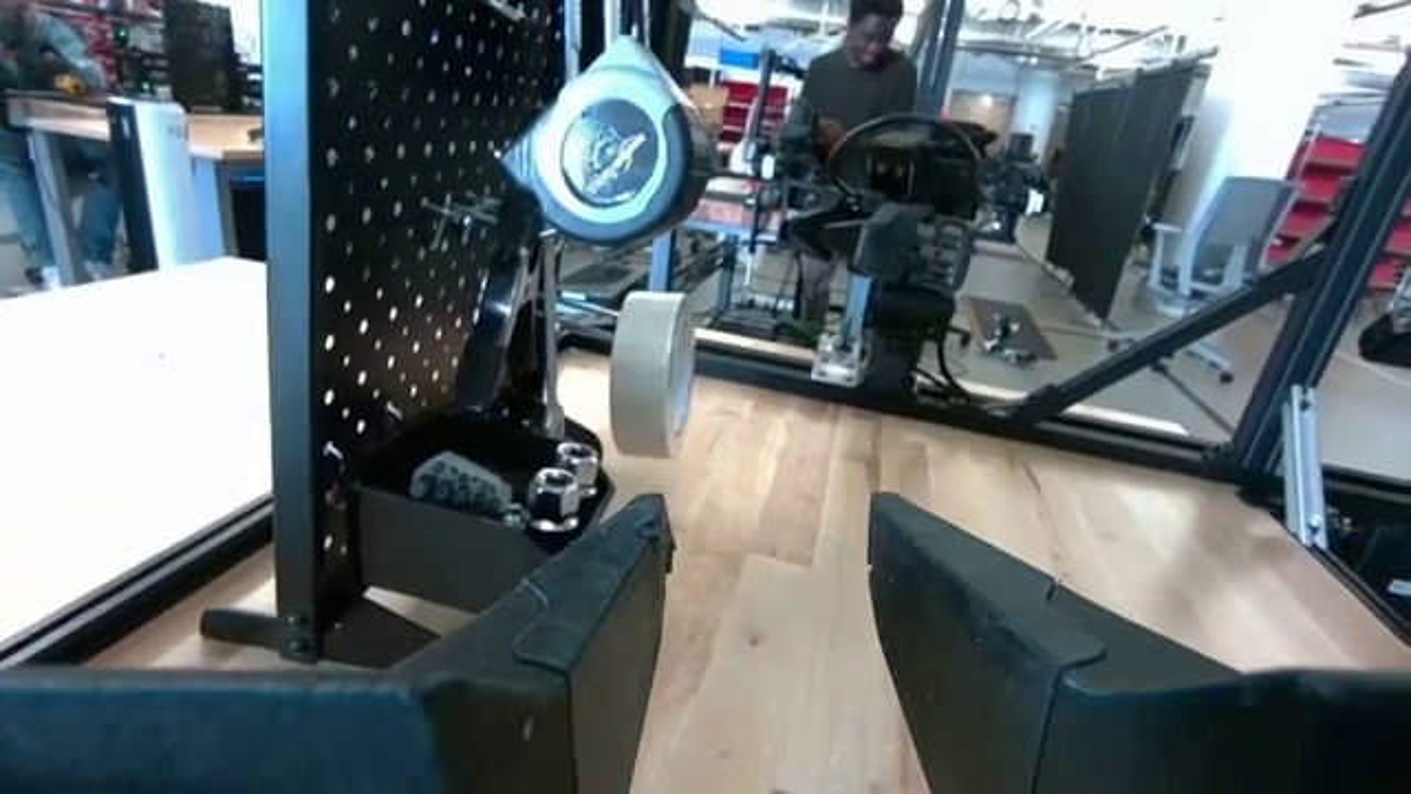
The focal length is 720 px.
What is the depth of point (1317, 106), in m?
4.052
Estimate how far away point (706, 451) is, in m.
0.622
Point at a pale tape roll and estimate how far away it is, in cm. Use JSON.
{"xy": [653, 338], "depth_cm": 44.9}
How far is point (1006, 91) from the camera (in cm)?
382.7
